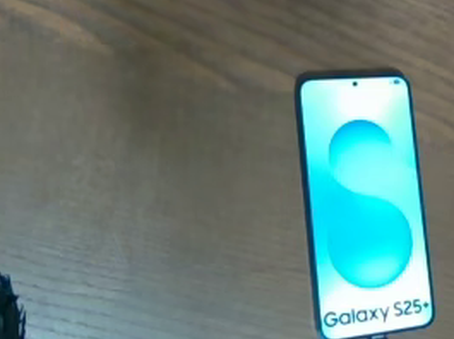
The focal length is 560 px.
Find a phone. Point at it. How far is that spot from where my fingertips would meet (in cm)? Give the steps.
Where the fingertips would meet: pixel (277, 331), depth ≈ 9.5 cm
Phone: pixel (353, 105), depth ≈ 34.5 cm
Ahead = object depth - fingertip depth = 34.5 - 9.5 = 25.0 cm
Right of the fingertips ≈ 4.4 cm
Down from the fingertips ≈ -5.2 cm
Straight-line distance = √(ahead² + right² + down²) = √(25.0² + 4.4² + (-5.2)²) = 25.9 cm
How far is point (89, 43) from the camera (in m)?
0.317
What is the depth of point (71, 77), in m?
0.311
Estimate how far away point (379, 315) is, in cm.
33.0
